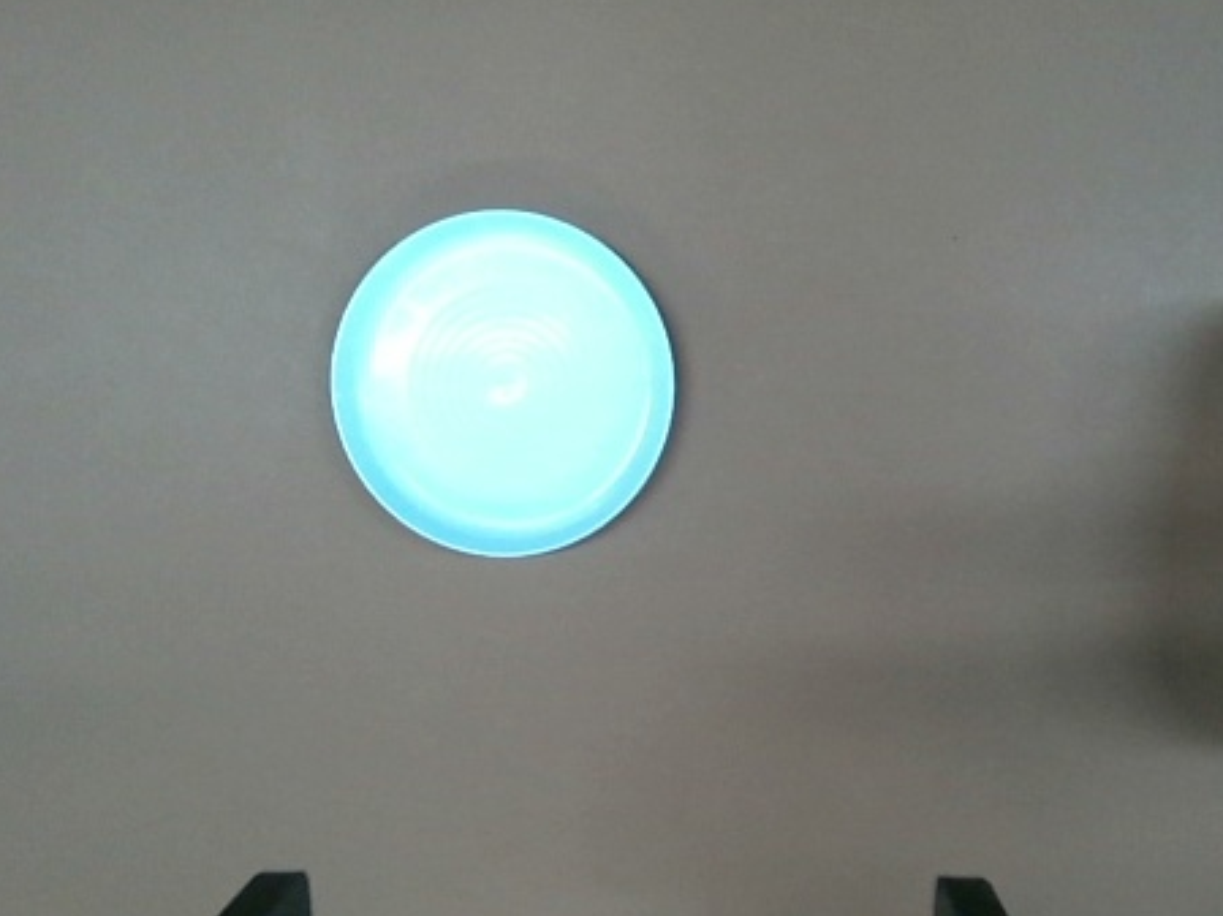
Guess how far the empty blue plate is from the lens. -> 582 mm
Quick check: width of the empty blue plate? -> 188 mm
